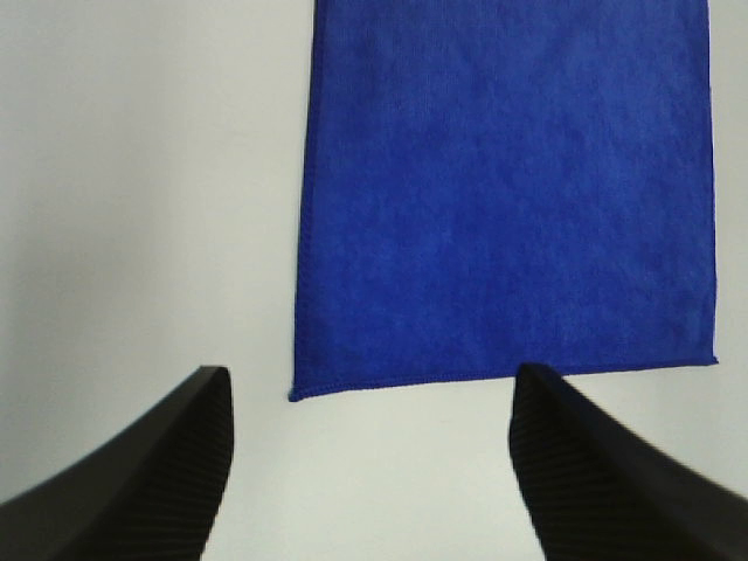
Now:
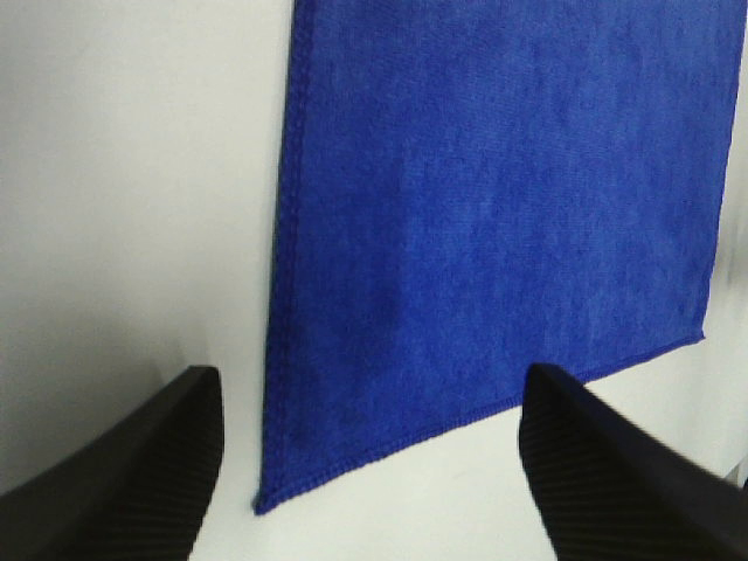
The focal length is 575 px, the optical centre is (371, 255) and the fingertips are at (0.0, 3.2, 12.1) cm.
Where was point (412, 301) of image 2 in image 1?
[392, 291]
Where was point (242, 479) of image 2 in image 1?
[281, 379]
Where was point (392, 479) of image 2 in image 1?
[385, 407]
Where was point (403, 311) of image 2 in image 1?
[386, 296]
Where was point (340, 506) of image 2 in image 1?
[346, 412]
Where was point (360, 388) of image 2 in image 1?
[357, 339]
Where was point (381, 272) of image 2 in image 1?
[368, 270]
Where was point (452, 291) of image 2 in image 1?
[425, 288]
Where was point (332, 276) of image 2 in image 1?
[334, 269]
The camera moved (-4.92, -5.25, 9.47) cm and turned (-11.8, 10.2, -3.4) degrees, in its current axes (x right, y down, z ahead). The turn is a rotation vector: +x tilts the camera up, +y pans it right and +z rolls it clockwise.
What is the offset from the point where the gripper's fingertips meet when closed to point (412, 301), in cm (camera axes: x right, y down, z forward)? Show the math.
Same point in image 1: (392, 291)
Lens distortion: small
Corrected for the turn = (392, 291) rotated by (11.8, -10.2, 3.4) degrees = (290, 170)
Parallax in y = 170 - 301 = -131 px
Pixels from centre = 170 - 255 = -85 px
Depth = (focal length * move down - pixels from centre * move ahead) / parallax = (575 * (-5.25) - (-85) * 9.47) / (-131) = (-3018.75 - (-804.95)) / (-131) = -2213.8 / (-131) = 16.9 cm
Right of the camera = (x - centre x) * depth / focal length = (412 - 371) * 16.9 / 575 = 1.2 cm
Down from the camera = (y - centre y) * depth / focal length = (301 - 255) * 16.9 / 575 = 1.4 cm
From the fingertips = (right, down, depth) - fingertips = (1.2, 1.4, 16.9) - (0.0, 3.2, 12.1) = (1.2, -1.8, 4.8) cm
Between the fingers? no
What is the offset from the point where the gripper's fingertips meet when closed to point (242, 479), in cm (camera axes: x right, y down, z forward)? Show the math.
Same point in image 1: (281, 379)
Lens distortion: small
Corrected for the turn = (281, 379) rotated by (11.8, -10.2, 3.4) degrees = (171, 253)
Parallax in y = 253 - 479 = -226 px
Pixels from centre = 253 - 255 = -2 px
Depth = (focal length * move down - pixels from centre * move ahead) / parallax = (575 * (-5.25) - (-2) * 9.47) / (-226) = (-3018.75 - (-18.94)) / (-226) = -2999.81 / (-226) = 13.3 cm
Right of the camera = (x - centre x) * depth / focal length = (242 - 371) * 13.3 / 575 = -3.0 cm
Down from the camera = (y - centre y) * depth / focal length = (479 - 255) * 13.3 / 575 = 5.2 cm
From the fingertips = (right, down, depth) - fingertips = (-3.0, 5.2, 13.3) - (0.0, 3.2, 12.1) = (-3.0, 2.0, 1.2) cm
Between the fingers? no
